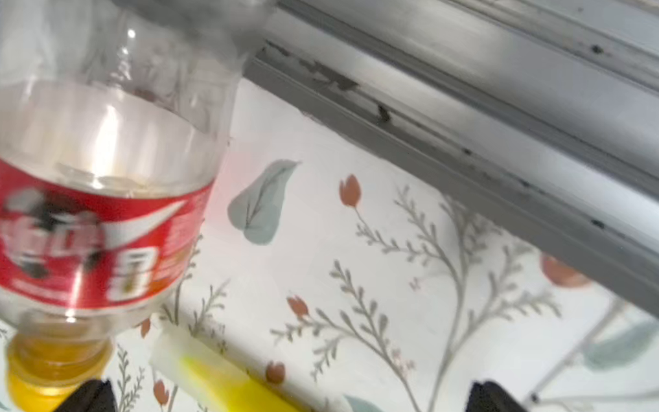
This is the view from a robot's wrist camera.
Of the point at (559,265) and the point at (500,40), nearest the camera position is the point at (559,265).
The distance separating the point at (500,40) and the point at (518,234) is roughly 0.064 meters.
In the real scene, the point at (589,63) and the point at (649,20) are separated by 0.017 meters, point to point.
The distance from the camera to the point at (527,87) is 0.143 meters.
From where the picture was taken, the point at (285,326) is about 0.149 meters away.
As for the point at (518,234) and the point at (589,63), the farther away is the point at (589,63).
